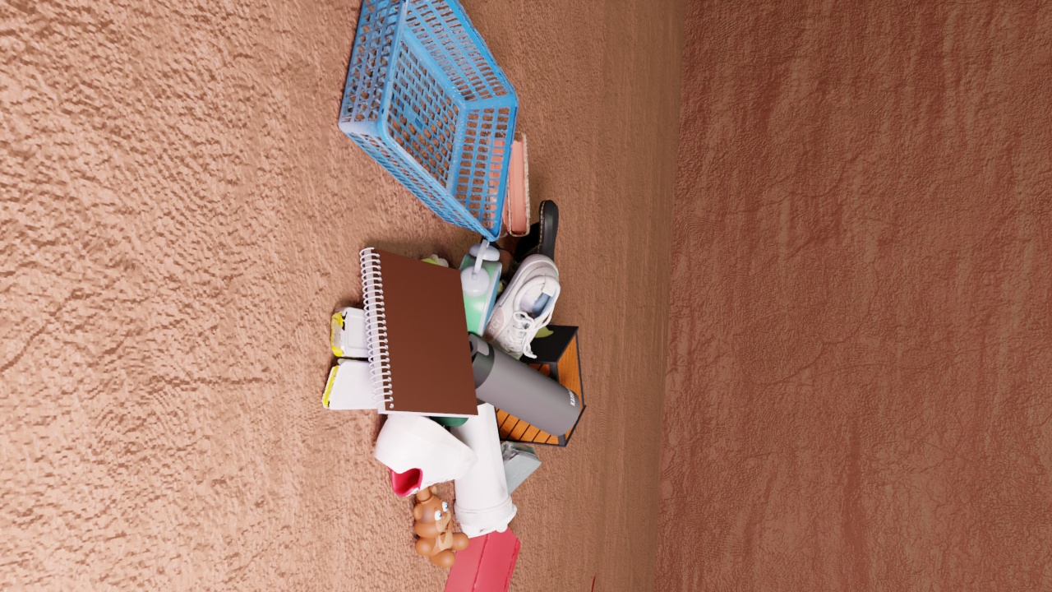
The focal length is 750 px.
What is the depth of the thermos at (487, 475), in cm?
121.9
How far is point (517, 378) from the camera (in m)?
1.148
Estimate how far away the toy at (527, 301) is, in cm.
129.4
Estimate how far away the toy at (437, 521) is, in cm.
111.3
